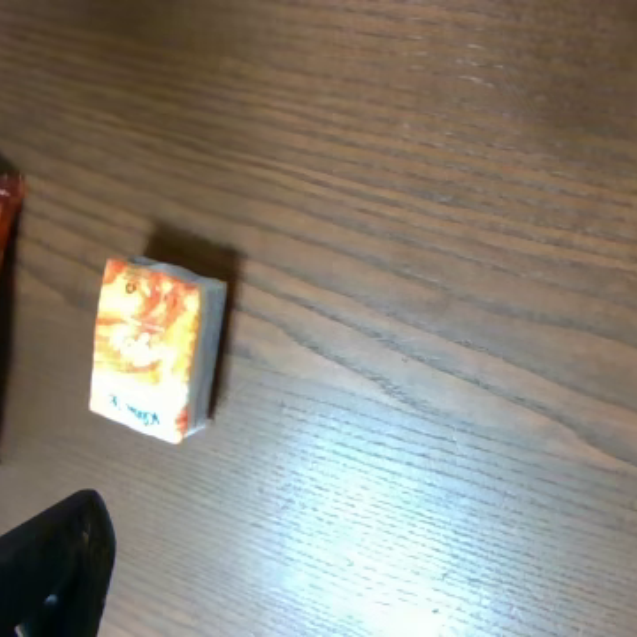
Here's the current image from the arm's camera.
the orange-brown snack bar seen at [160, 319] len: 77 mm
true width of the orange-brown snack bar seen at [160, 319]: 54 mm
